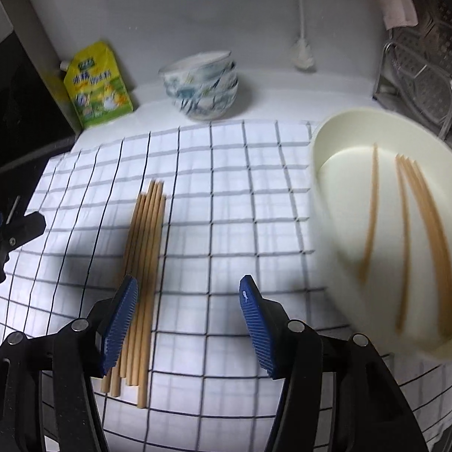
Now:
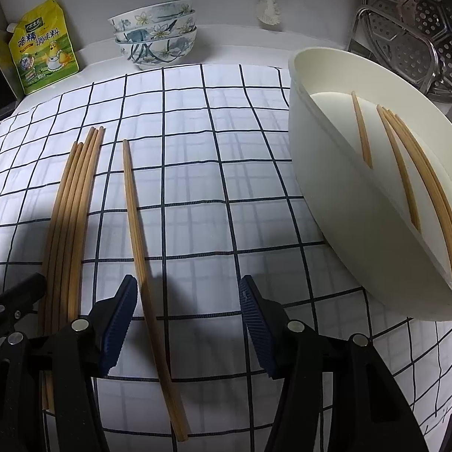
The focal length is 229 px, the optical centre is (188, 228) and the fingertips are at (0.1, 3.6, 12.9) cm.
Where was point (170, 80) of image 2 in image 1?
[217, 138]
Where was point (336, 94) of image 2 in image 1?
[357, 149]
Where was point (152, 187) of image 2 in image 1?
[202, 240]
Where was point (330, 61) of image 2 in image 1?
[351, 122]
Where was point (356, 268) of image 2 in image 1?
[349, 310]
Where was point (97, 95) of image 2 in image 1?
[154, 147]
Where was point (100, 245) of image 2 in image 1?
[163, 283]
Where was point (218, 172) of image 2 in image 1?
[252, 230]
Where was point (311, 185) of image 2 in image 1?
[319, 238]
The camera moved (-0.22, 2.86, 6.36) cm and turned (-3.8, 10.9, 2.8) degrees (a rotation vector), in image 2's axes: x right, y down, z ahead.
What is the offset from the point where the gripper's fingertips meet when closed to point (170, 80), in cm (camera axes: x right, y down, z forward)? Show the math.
Match in image 1: (217, 138)
Lens distortion: too large to triangulate
Depth ≈ 22.9 cm
Right of the camera ≈ -2.1 cm
Down from the camera ≈ -17.5 cm
Offset = (right, down, depth) - fingertips = (-2.1, -17.5, 22.9) - (0.1, 3.6, 12.9) = (-2.2, -21.1, 10.0) cm
Between the fingers? no
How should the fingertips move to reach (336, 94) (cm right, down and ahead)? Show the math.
Match in image 1: (357, 149)
Lens distortion: too large to triangulate
Depth ≈ 19.1 cm
Right of the camera ≈ 17.3 cm
Down from the camera ≈ -15.7 cm
Offset = (right, down, depth) - fingertips = (17.3, -15.7, 19.1) - (0.1, 3.6, 12.9) = (17.2, -19.3, 6.2) cm
Between the fingers? no
